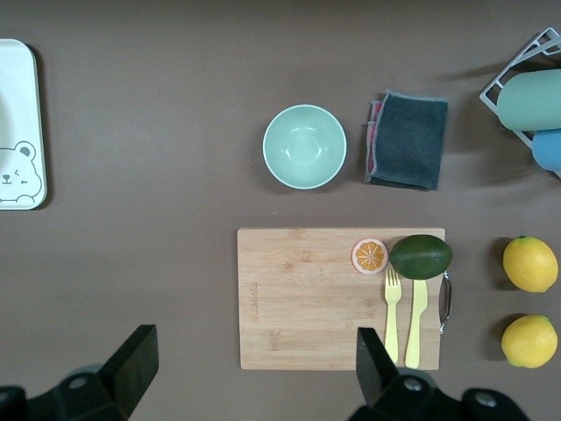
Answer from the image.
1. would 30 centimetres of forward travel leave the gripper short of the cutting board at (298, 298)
yes
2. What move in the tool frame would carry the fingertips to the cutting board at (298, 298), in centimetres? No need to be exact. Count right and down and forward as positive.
(4, 12, 37)
